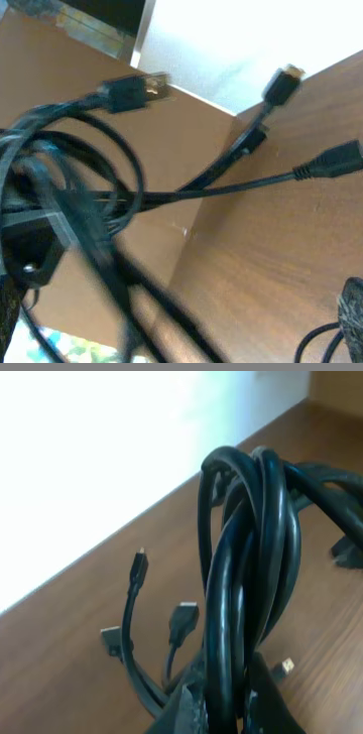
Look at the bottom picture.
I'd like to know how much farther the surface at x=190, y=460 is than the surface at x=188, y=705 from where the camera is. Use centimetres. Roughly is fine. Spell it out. Sixty centimetres
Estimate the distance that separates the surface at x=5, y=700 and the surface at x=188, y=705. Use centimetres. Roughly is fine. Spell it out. Forty-six centimetres
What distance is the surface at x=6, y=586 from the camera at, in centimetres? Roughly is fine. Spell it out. Fifty-two centimetres
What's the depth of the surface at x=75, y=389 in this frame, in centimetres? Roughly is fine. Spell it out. Forty-five centimetres
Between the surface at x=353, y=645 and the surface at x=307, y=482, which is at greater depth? The surface at x=353, y=645
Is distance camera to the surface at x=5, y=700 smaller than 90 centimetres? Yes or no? Yes
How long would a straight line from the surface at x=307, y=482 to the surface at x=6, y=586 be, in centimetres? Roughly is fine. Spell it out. Fifty-three centimetres
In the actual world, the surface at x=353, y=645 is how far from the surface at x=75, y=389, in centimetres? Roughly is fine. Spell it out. Fifty centimetres
